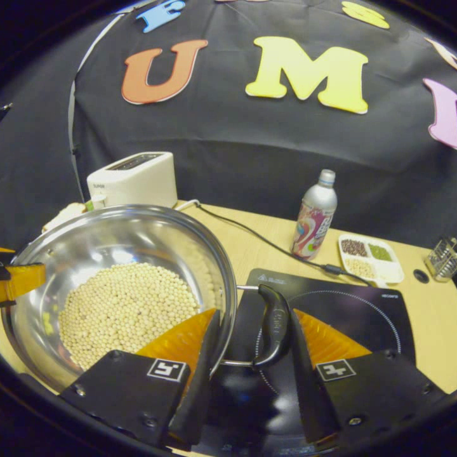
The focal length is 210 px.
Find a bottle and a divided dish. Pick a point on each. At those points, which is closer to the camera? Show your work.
Bottle: pixel (315, 216), depth ≈ 35.7 cm
Divided dish: pixel (370, 257), depth ≈ 40.9 cm
Compare the depths: 35.7 < 40.9
Closer to the camera: bottle
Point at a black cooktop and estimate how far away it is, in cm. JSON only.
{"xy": [350, 311], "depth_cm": 25.1}
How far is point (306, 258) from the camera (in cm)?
41.6
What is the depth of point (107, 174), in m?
0.306
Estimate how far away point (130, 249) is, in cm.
23.2
